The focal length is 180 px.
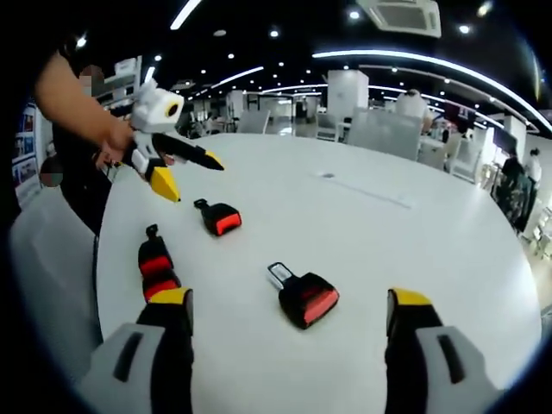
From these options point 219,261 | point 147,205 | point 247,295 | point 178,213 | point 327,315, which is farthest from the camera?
point 147,205

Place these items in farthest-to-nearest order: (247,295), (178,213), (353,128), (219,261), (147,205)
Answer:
(353,128), (147,205), (178,213), (219,261), (247,295)

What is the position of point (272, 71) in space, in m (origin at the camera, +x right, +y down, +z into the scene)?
(-0.305, -4.620, 4.715)

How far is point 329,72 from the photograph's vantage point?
397.3 centimetres

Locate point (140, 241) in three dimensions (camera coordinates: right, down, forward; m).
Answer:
(-0.273, 0.058, 0.268)

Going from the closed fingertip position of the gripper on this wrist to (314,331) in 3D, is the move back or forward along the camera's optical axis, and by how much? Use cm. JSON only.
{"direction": "forward", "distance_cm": 2.7}

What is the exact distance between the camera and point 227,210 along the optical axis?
302 millimetres

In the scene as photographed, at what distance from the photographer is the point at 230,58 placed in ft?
11.848

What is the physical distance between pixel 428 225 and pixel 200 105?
721.2 centimetres

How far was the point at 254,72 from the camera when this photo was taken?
471.7cm

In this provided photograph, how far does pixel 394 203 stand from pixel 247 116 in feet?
5.699

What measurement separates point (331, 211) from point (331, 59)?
17.961 ft

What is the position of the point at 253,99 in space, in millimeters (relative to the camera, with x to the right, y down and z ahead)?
(-1039, -3982, 5586)

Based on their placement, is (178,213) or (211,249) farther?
(178,213)

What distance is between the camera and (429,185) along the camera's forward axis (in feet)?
1.601

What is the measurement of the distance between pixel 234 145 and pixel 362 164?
72.6 centimetres

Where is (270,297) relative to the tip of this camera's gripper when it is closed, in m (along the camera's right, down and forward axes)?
(-0.018, 0.037, 0.067)

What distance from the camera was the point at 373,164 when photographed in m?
0.659

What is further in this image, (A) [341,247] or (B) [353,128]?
(B) [353,128]

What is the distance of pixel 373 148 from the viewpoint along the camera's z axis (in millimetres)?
920

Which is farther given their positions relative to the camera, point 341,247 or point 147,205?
point 147,205

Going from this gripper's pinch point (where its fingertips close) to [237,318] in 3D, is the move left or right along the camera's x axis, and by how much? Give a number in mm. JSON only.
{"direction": "left", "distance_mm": 52}

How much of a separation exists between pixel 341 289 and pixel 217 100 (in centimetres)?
718.3

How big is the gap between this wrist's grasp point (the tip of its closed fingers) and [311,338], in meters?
0.072

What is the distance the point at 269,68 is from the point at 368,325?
644.5 cm

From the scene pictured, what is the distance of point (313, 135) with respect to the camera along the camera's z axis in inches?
192.57

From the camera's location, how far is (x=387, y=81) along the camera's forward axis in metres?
3.947
